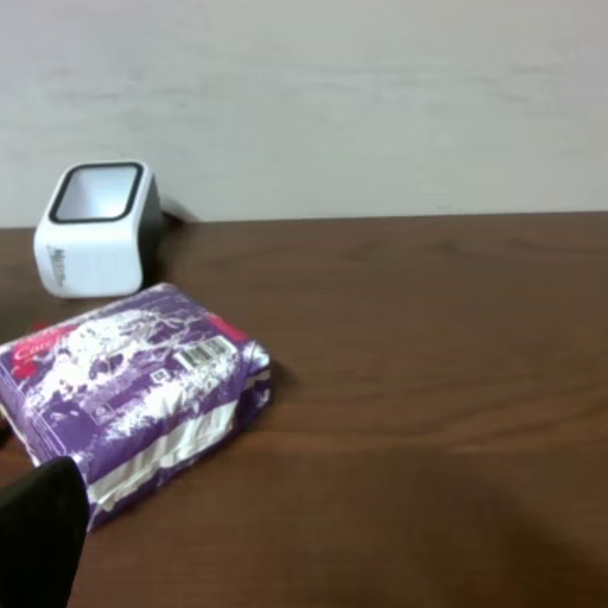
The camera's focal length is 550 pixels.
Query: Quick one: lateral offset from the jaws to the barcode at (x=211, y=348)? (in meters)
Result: Left: 0.080 m
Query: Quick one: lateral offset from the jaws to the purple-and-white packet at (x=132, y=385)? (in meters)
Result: Left: 0.113 m
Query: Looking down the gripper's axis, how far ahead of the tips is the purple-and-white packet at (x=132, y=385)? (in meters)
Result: 0.165 m
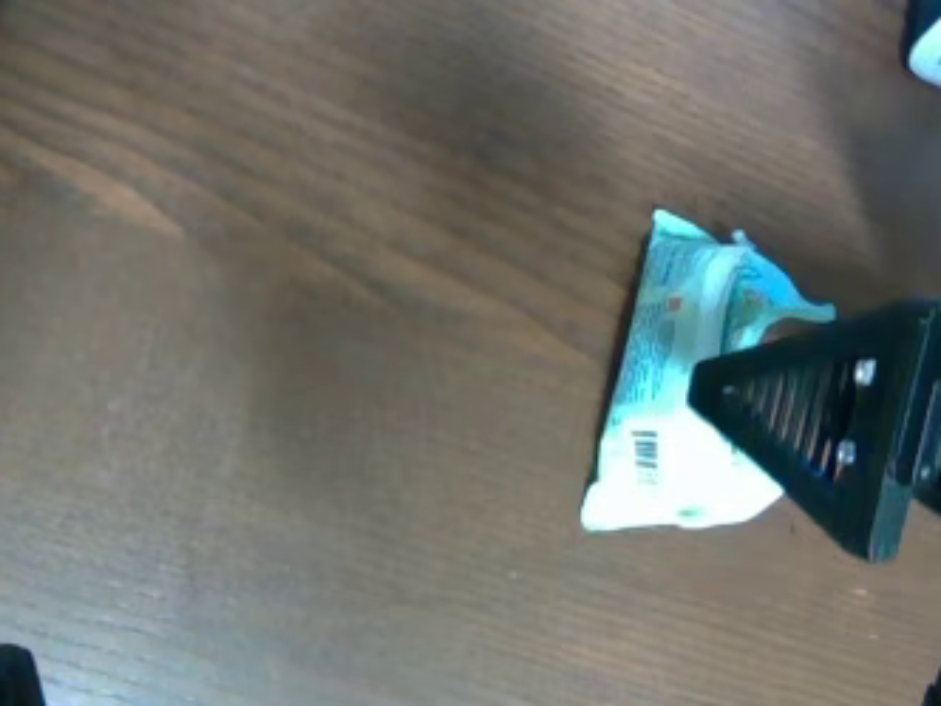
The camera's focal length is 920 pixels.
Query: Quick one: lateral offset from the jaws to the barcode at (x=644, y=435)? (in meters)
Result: Right: 0.061 m
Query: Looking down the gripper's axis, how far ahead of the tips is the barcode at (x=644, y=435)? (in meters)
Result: 0.223 m
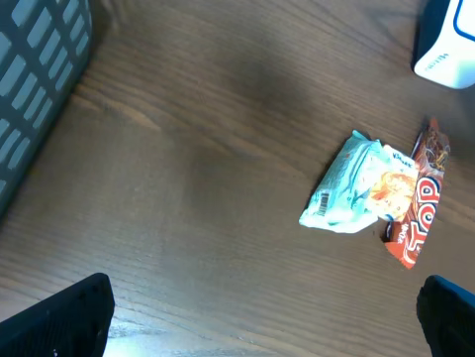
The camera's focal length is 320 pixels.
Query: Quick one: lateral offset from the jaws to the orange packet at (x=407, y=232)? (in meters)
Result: Right: 0.159 m
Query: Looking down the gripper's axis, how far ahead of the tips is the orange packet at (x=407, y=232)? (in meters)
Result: 0.222 m
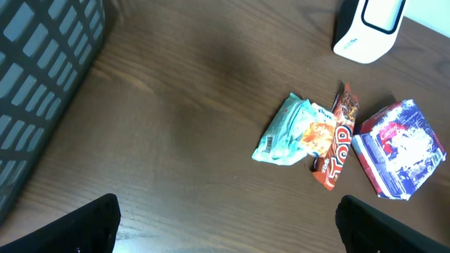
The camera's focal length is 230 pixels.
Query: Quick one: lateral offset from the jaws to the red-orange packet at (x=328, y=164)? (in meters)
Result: Right: 0.157 m
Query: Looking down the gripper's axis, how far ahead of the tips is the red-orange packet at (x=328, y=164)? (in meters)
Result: 0.220 m
